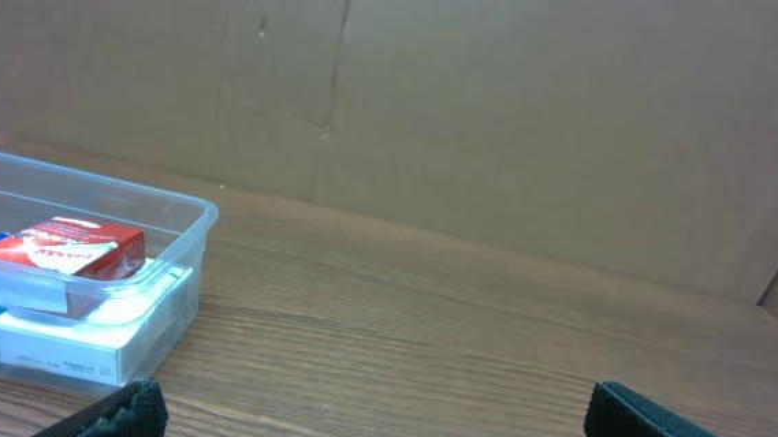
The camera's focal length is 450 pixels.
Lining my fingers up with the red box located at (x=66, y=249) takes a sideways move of 0.207m left.
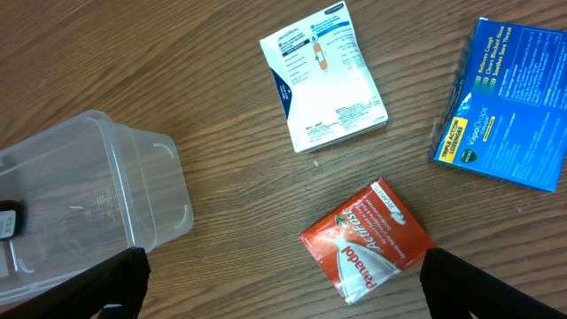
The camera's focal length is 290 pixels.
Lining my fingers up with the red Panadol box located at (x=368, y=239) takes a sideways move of 0.070m right.
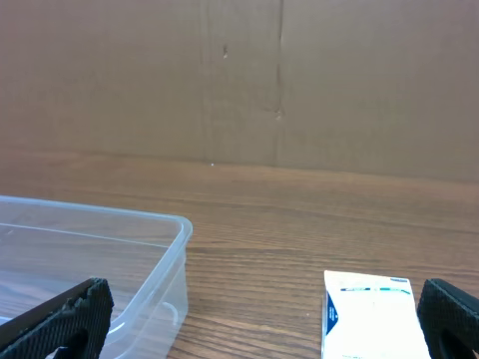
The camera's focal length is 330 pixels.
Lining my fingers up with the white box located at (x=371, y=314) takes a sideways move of 0.093m right.
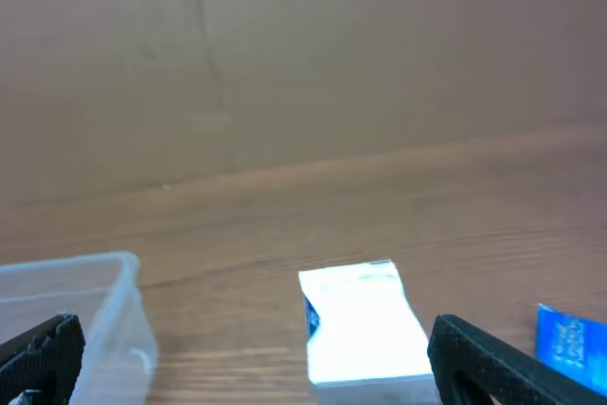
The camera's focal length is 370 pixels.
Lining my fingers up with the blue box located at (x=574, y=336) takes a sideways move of 0.205m right.
